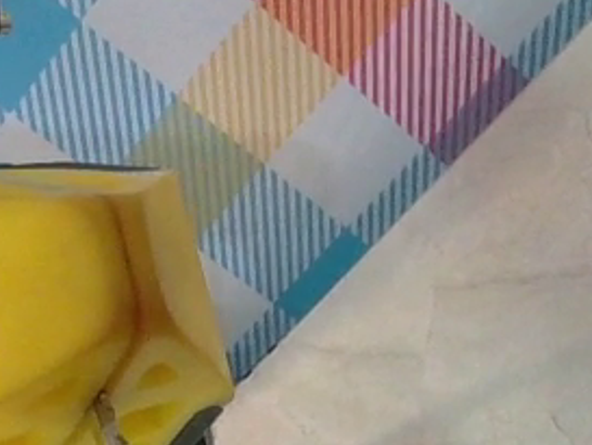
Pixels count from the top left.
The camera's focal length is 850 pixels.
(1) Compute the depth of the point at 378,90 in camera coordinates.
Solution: 65.3 cm
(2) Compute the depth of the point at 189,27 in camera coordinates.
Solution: 60.6 cm
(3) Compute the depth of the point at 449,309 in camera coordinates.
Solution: 50.7 cm
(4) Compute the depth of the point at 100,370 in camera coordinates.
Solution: 8.5 cm
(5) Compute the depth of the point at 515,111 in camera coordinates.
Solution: 58.2 cm
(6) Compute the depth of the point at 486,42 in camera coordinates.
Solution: 65.3 cm
